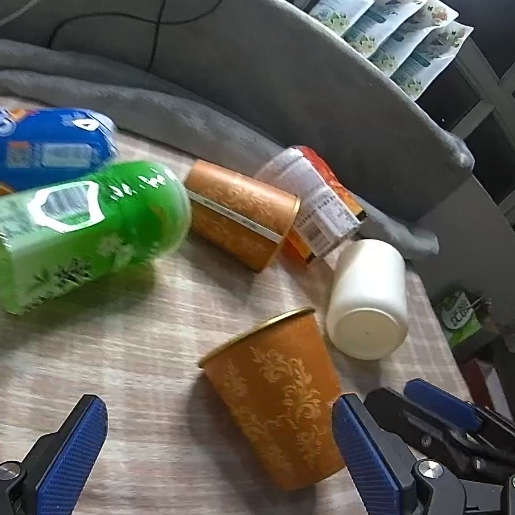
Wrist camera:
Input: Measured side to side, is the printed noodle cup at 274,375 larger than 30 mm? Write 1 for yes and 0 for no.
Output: 1
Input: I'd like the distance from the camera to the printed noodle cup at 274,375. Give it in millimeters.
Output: The distance between the lens and the printed noodle cup at 274,375 is 165 mm.
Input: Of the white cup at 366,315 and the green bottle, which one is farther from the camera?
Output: Looking at the green bottle and the white cup at 366,315, the one further back is the white cup.
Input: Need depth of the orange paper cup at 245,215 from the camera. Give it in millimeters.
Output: The picture puts the orange paper cup at 245,215 at a depth of 248 mm.
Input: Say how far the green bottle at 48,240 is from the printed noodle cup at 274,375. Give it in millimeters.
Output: Measured in 3D, the distance from the green bottle at 48,240 to the printed noodle cup at 274,375 is 123 mm.
